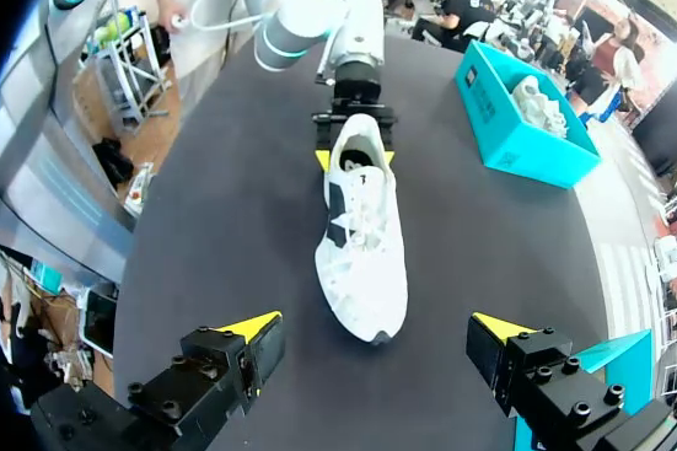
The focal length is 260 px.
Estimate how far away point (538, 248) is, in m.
0.441
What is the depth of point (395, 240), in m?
0.298
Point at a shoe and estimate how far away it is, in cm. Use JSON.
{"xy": [361, 268], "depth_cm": 28.1}
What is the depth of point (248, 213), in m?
0.355
